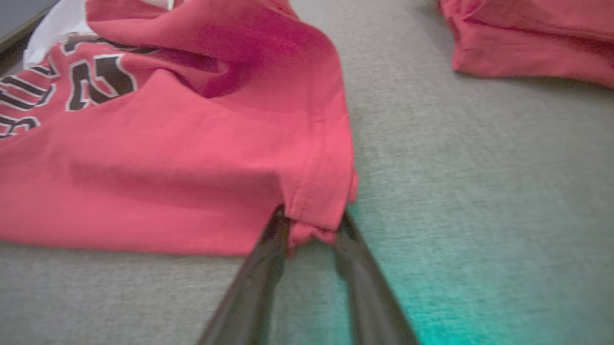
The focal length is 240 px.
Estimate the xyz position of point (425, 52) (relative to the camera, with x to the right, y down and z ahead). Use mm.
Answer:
(74, -87, 145)

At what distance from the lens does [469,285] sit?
0.077m

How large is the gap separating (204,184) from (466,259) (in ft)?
0.357

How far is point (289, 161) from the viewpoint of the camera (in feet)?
0.333

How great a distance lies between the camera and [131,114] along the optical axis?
12.5 centimetres

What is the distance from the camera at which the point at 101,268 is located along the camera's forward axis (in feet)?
0.324

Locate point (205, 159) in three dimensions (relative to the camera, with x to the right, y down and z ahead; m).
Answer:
(-0.045, -0.014, 0.104)

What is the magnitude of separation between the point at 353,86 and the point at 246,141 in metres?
0.070

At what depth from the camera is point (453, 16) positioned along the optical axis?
0.144m

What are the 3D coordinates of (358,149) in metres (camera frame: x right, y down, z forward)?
(0.024, -0.020, 0.110)

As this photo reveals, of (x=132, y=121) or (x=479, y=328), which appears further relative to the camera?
(x=132, y=121)

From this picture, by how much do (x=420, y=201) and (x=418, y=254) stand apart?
22 millimetres

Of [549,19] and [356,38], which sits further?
[356,38]

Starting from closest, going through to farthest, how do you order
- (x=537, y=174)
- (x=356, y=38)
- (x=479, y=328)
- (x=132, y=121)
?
(x=479, y=328)
(x=537, y=174)
(x=132, y=121)
(x=356, y=38)

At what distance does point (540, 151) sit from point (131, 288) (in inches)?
7.15

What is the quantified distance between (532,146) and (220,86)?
6.48 inches

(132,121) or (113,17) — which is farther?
(113,17)

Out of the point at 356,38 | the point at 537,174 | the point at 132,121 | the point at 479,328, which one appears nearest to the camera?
the point at 479,328

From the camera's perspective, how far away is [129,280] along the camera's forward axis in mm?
94

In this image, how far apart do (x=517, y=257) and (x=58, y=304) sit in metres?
0.177

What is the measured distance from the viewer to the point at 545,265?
0.251 feet

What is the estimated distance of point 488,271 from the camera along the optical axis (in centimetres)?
7.9

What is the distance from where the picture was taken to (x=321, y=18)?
18.9cm
